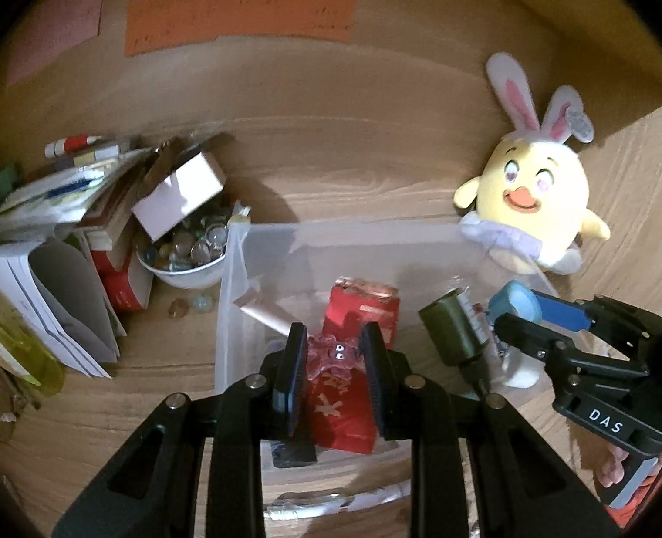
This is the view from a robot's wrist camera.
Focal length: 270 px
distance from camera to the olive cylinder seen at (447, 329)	7.0 in
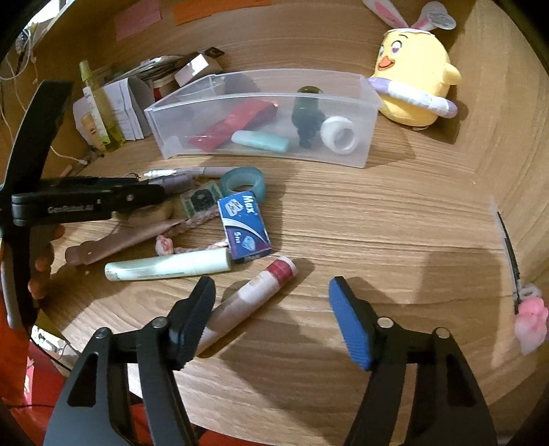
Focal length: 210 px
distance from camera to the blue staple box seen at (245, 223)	5.8 in
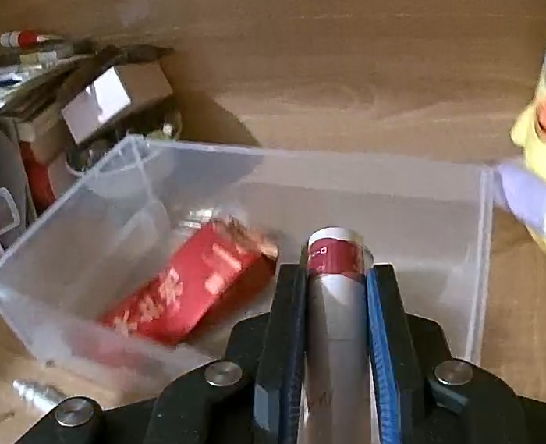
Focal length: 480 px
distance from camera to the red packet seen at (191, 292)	11.7 in
